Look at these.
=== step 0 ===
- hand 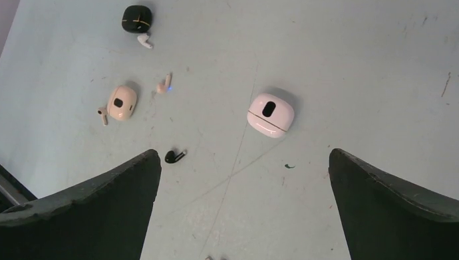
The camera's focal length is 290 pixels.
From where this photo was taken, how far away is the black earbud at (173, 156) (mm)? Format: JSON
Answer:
{"estimate_mm": 410}
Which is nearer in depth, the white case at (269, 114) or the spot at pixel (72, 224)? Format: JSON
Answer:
{"estimate": "spot at pixel (72, 224)"}
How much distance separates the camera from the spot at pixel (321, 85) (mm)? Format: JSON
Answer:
{"estimate_mm": 324}
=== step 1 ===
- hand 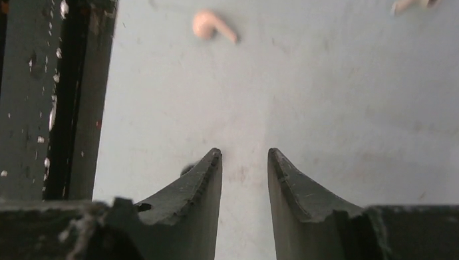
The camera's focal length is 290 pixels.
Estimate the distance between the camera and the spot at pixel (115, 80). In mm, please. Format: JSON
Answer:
{"estimate_mm": 208}
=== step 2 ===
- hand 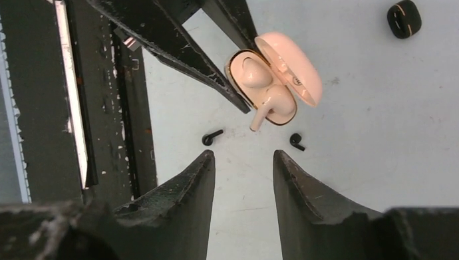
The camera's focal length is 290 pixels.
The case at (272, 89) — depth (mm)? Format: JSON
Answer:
{"estimate_mm": 166}
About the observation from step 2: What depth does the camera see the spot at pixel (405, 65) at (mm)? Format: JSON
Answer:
{"estimate_mm": 427}
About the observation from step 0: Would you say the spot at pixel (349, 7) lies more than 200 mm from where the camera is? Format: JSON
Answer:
{"estimate": true}
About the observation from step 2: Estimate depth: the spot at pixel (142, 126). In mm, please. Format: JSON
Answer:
{"estimate_mm": 386}
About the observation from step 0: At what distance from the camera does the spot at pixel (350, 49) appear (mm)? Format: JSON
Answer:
{"estimate_mm": 313}
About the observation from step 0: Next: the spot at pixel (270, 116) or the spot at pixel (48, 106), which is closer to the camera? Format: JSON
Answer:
{"estimate": "spot at pixel (270, 116)"}
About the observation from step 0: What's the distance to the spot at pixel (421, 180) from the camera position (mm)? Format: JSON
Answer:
{"estimate_mm": 269}
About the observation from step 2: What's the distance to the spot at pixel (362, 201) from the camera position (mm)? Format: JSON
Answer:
{"estimate_mm": 445}
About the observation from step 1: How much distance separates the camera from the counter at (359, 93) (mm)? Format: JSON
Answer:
{"estimate_mm": 199}
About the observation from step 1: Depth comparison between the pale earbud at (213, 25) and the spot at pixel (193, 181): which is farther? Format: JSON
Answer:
{"estimate": "pale earbud at (213, 25)"}
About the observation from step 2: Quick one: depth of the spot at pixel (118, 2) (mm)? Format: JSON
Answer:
{"estimate_mm": 119}
